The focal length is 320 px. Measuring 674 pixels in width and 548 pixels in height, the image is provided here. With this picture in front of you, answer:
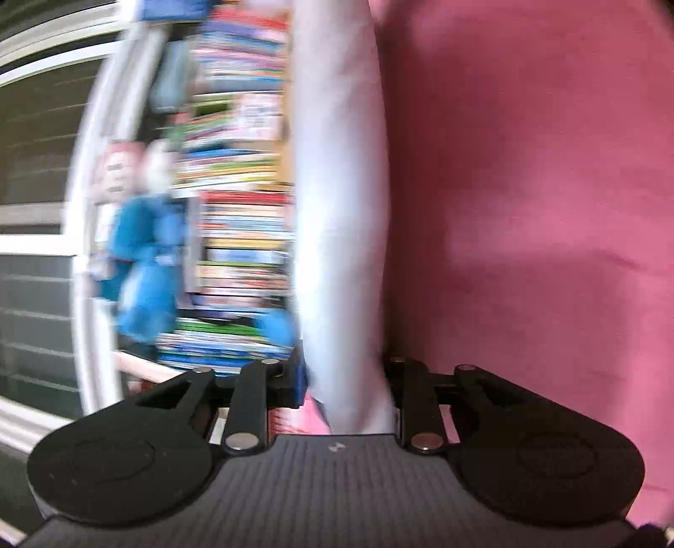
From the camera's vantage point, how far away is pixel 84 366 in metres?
0.60

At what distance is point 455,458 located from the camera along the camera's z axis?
0.05 m

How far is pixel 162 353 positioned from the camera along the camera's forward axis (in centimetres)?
50.4

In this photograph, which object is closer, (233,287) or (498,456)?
(498,456)

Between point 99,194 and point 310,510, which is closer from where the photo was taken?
point 310,510

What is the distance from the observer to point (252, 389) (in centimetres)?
8.3

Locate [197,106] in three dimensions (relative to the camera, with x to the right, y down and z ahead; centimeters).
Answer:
(-31.1, -37.4, 58.8)

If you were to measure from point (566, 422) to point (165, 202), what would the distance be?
26.11 inches

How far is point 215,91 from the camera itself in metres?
0.58

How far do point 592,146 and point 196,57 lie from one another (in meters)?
0.78

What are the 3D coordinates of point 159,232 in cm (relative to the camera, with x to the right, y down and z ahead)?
(-35.7, -8.2, 56.0)

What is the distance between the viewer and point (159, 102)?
0.60 m

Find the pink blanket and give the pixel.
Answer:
(527, 190)

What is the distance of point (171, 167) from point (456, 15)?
0.62m

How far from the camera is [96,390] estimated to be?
0.61 m

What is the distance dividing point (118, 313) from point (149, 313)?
0.459 feet

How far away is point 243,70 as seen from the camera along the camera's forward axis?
0.56 metres

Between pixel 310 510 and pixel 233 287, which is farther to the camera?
pixel 233 287
